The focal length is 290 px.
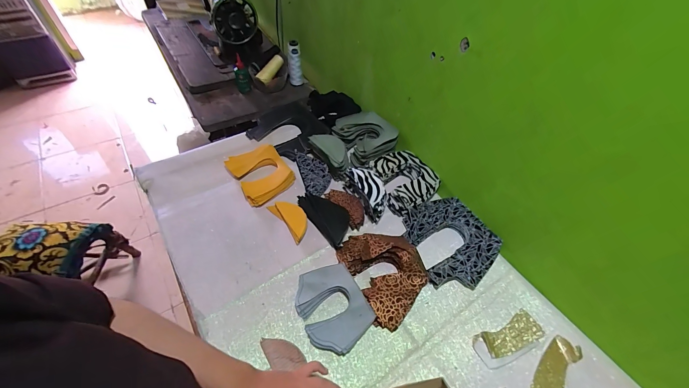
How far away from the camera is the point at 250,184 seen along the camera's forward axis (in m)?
0.71

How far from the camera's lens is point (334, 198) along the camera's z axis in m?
0.70

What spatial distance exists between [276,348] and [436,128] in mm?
550

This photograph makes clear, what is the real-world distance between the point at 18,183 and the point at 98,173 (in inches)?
15.80

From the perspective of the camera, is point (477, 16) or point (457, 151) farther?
point (457, 151)

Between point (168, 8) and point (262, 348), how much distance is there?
1549 millimetres

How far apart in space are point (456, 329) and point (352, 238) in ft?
0.86

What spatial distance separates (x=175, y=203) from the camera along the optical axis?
682 millimetres

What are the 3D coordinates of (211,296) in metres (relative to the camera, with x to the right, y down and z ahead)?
(-0.252, 0.194, 0.552)

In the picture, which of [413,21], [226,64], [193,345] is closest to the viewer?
[193,345]

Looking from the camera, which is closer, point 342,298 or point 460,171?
point 342,298

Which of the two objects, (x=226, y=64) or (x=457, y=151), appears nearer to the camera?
(x=457, y=151)

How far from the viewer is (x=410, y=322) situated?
1.808 ft

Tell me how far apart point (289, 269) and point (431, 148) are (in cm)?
42.8

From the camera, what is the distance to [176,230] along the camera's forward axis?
0.64 m

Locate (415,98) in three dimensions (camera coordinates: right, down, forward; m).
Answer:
(0.170, -0.228, 0.702)

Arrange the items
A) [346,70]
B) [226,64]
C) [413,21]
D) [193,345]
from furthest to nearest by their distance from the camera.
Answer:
[346,70] → [226,64] → [413,21] → [193,345]

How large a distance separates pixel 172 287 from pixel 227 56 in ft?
3.46

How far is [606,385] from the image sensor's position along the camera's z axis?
49.9 cm

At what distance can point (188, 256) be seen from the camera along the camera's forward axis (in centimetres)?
60.0

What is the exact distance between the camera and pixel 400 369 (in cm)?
50.0

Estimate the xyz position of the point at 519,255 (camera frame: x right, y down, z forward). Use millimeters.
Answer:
(388, 135, 648)

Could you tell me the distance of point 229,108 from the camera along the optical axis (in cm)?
93.9
